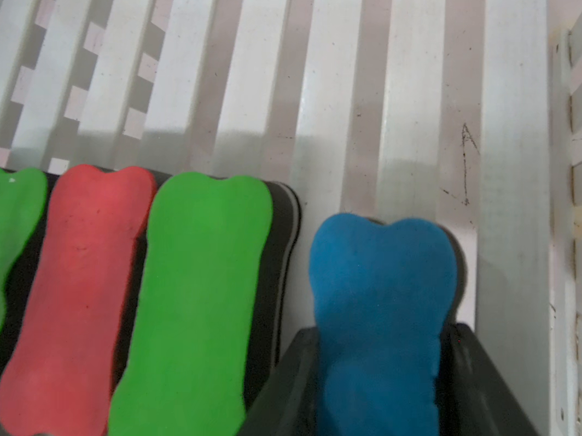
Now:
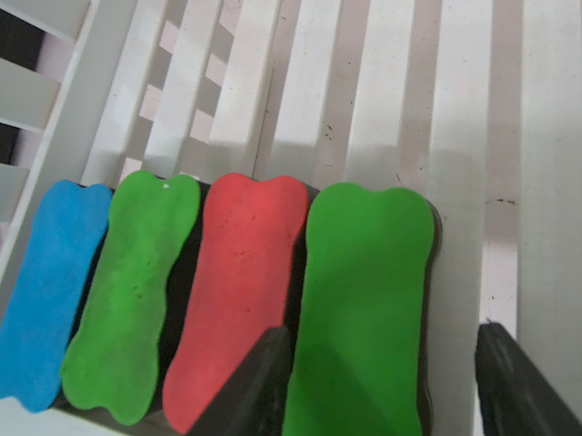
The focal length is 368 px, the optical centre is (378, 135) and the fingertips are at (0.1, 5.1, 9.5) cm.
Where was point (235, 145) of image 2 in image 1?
[104, 133]
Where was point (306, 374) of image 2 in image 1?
[139, 370]
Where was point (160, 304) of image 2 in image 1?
out of view
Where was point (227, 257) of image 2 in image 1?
[69, 253]
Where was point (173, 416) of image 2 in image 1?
[7, 419]
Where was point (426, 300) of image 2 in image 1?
[270, 287]
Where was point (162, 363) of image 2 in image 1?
out of view
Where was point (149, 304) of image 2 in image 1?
out of view
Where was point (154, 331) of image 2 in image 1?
out of view
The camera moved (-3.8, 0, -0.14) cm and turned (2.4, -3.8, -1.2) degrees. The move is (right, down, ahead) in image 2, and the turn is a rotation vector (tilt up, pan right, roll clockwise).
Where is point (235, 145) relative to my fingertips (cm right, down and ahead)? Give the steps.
Same point in image 1: (104, 133)
Lens distortion: small
With the camera's turn undone = (104, 133) rotated by (-2.4, 3.8, 1.2) degrees = (140, 143)
Shift in x = 140 - 235 = -95 px
Pixels from centre = 140 - 378 = -238 px
Depth = (focal length * move right - pixels from centre * move ahead) / shift = (368 * (-3.8) - (-238) * (-0.14)) / (-95) = (-1398.4 - 33.32) / (-95) = -1431.72 / (-95) = 15.1 cm
Right of the camera = (x - centre x) * depth / focal length = (235 - 378) * 15.1 / 368 = -5.9 cm
Down from the camera = (y - centre y) * depth / focal length = (145 - 135) * 15.1 / 368 = 0.4 cm
Offset = (right, down, depth) - fingertips = (-5.9, 0.4, 15.1) - (0.1, 5.1, 9.5) = (-6.0, -4.7, 5.6) cm
Is that point where the fingertips would close? no
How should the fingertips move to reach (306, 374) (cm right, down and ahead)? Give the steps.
Same point in image 1: (139, 370)
Lens distortion: small
With the camera's turn undone = (139, 370) rotated by (-2.4, 3.8, 1.2) degrees = (162, 377)
Shift in x = 162 - 306 = -144 px
Pixels from centre = 162 - 378 = -216 px
Depth = (focal length * move right - pixels from centre * move ahead) / shift = (368 * (-3.8) - (-216) * (-0.14)) / (-144) = (-1398.4 - 30.24) / (-144) = -1428.64 / (-144) = 9.9 cm
Right of the camera ~ -1.9 cm
Down from the camera ~ 6.0 cm
Offset = (right, down, depth) - fingertips = (-1.9, 6.0, 9.9) - (0.1, 5.1, 9.5) = (-2.0, 0.9, 0.4) cm
Is that point where the fingertips would close? maybe
